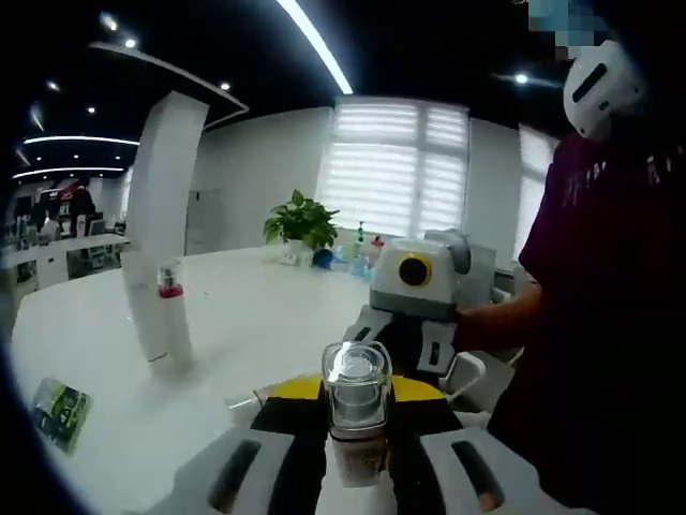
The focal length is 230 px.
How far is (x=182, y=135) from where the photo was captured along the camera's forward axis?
1.78 meters

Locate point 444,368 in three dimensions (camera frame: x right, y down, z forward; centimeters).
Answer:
(6.0, 6.4, 13.2)

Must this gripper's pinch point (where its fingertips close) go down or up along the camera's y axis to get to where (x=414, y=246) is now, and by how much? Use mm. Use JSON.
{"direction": "up", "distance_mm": 71}

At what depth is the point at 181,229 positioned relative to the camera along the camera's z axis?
2.21 metres

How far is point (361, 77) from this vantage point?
1.94 metres

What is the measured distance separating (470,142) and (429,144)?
494mm

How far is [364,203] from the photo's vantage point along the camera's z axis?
2468 millimetres

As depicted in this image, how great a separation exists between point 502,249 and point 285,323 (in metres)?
2.46

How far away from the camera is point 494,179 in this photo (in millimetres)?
2026

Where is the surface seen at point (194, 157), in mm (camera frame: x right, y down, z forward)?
(-2011, -1460, 2083)

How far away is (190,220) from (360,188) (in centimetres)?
286.2

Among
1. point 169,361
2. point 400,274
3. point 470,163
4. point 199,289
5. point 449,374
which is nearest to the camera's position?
point 449,374

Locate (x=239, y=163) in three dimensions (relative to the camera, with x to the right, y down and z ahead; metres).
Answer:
(-1.638, -1.569, 2.715)

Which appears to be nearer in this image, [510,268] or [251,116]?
[510,268]

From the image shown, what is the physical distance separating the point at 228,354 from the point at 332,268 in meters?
0.79

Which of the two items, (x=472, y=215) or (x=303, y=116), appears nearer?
(x=472, y=215)

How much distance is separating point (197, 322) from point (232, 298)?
0.17 meters

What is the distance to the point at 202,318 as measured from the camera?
426 mm

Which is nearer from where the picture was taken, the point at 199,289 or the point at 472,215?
the point at 199,289

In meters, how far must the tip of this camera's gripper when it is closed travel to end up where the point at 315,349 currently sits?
0.30

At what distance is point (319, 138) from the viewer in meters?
2.43

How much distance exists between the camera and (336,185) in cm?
251.4

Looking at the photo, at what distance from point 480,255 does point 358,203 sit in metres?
1.43

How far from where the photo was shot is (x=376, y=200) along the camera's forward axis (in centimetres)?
243.1

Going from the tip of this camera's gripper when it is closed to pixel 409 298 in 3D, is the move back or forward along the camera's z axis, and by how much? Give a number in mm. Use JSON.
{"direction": "forward", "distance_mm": 55}

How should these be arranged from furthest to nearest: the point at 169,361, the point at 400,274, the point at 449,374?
the point at 169,361 > the point at 400,274 > the point at 449,374

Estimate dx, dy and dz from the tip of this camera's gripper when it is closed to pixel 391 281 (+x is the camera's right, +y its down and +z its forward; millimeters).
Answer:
(34, -43, 57)
